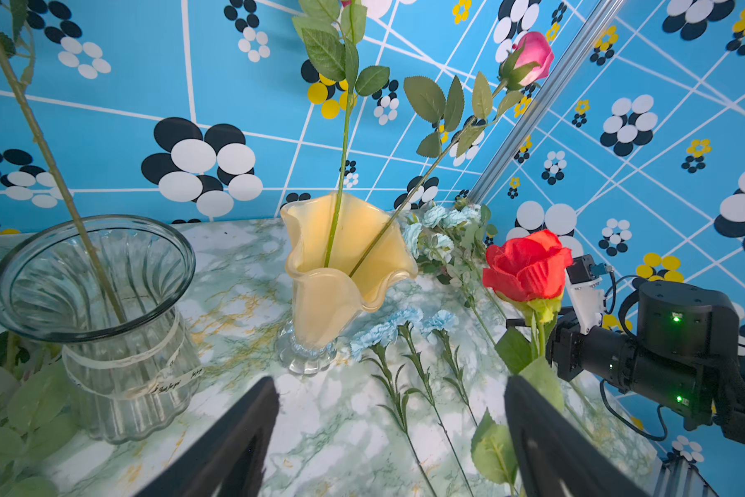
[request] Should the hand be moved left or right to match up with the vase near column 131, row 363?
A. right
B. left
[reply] B
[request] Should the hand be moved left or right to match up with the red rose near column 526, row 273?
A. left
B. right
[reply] B
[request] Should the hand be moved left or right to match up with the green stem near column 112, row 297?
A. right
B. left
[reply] B
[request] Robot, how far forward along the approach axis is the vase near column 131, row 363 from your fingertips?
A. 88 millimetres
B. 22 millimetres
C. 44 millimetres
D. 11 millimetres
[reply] A
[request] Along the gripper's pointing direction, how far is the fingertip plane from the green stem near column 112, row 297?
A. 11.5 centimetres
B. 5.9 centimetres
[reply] A
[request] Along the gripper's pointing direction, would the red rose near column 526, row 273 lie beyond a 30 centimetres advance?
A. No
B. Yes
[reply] A
